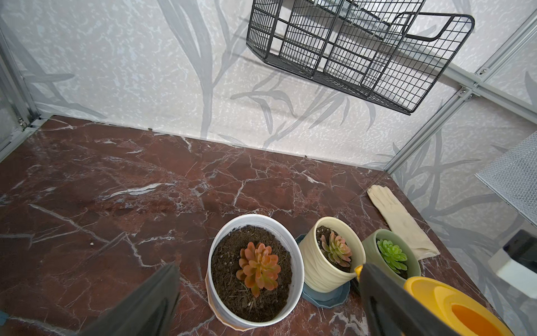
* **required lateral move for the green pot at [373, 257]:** Right
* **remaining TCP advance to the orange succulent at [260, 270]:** 0.103 m
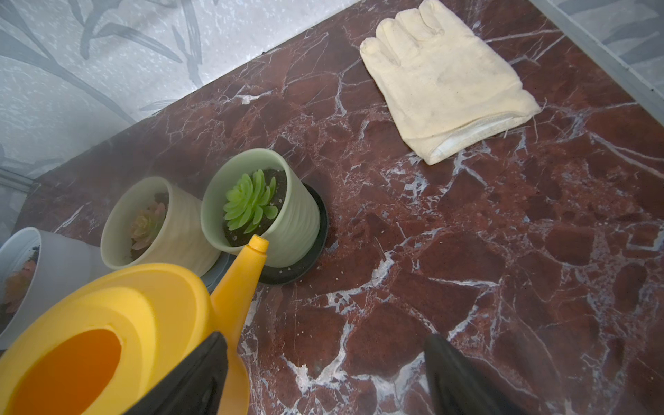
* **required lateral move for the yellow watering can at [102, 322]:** Left
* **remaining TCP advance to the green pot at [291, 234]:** 0.131 m
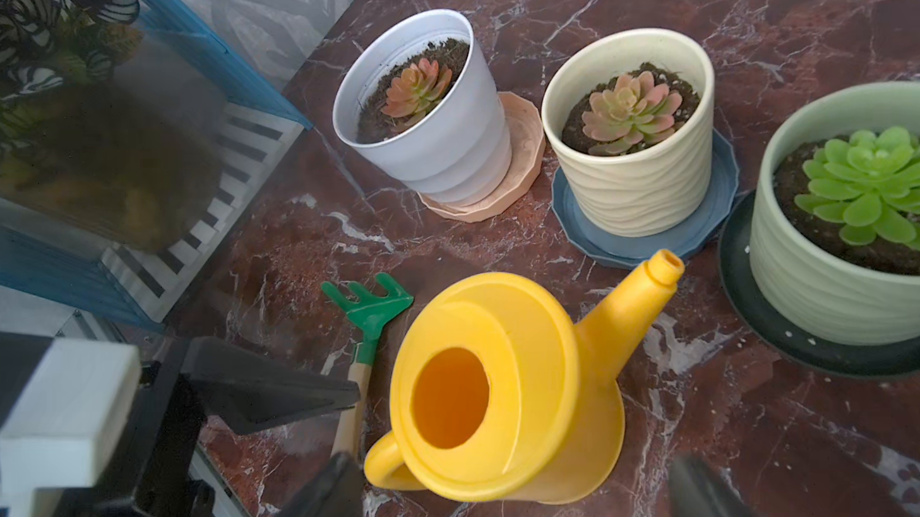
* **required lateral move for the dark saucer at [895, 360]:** Right
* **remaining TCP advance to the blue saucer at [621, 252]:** 0.214 m
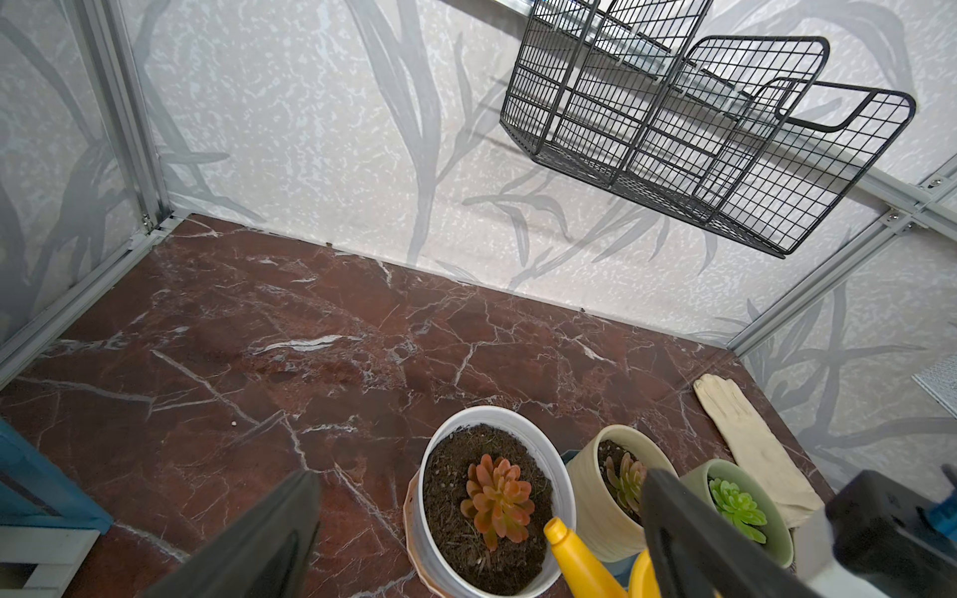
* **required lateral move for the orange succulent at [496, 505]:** Right
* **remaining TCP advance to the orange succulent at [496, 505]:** 0.103 m
